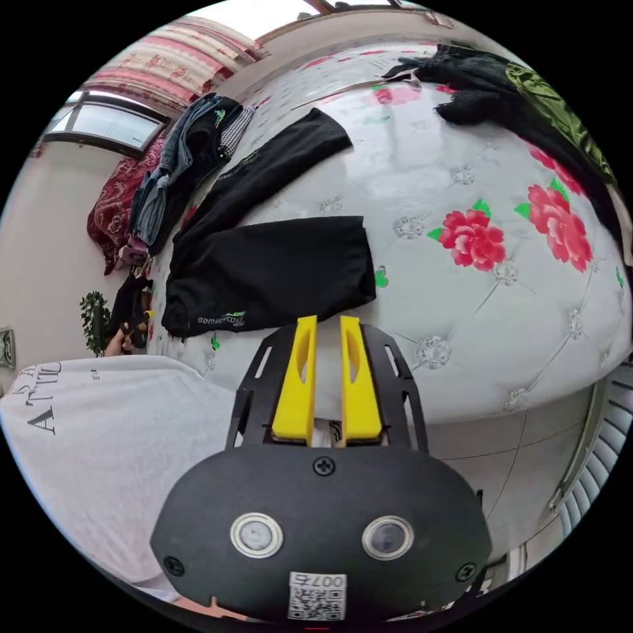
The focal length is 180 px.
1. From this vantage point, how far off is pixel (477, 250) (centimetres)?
about 15.7cm
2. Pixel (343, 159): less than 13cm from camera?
no
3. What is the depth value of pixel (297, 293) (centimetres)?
about 25.4cm
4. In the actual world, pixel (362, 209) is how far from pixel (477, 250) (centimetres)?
about 16.1cm
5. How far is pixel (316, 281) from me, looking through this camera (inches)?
about 9.6in
